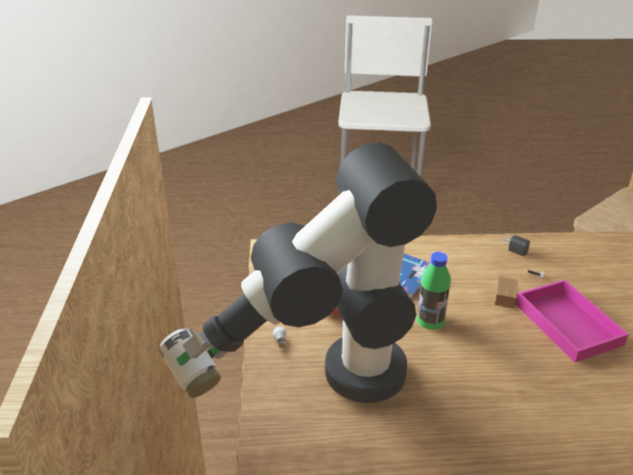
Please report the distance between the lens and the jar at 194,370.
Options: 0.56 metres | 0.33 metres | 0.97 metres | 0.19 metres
0.97 metres
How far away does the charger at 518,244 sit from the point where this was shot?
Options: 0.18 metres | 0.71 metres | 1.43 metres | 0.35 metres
1.43 metres
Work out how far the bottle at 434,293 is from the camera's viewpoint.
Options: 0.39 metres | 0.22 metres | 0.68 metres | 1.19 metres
1.19 metres
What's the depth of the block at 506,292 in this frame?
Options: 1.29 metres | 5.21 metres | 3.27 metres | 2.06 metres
1.29 metres
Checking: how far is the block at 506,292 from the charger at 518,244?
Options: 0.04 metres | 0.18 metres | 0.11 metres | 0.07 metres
0.18 metres
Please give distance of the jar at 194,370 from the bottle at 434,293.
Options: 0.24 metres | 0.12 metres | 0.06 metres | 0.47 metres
0.47 metres
